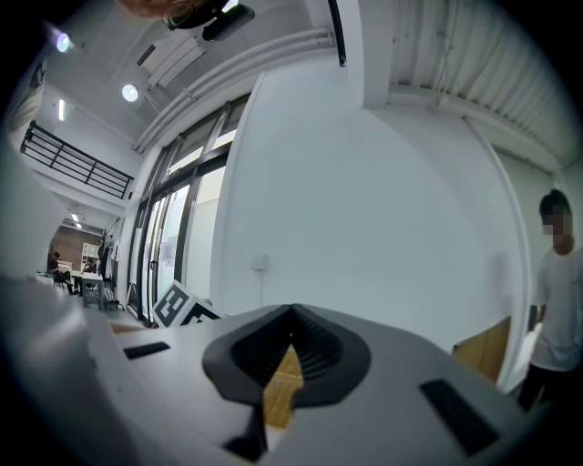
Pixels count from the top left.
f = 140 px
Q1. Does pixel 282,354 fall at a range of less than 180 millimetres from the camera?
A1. yes

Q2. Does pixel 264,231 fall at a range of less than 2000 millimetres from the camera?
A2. yes

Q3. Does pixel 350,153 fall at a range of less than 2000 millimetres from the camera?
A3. yes

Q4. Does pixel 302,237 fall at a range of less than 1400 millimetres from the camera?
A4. yes

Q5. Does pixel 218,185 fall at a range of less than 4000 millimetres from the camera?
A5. yes

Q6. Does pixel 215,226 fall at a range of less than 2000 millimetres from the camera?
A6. yes

